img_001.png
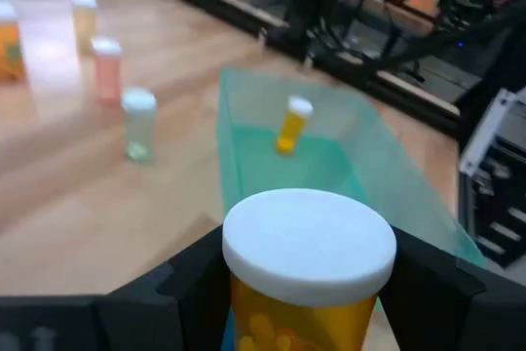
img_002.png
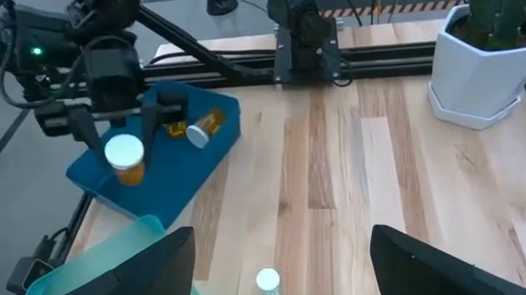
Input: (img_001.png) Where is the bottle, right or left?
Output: left
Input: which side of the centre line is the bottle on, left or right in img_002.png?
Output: left
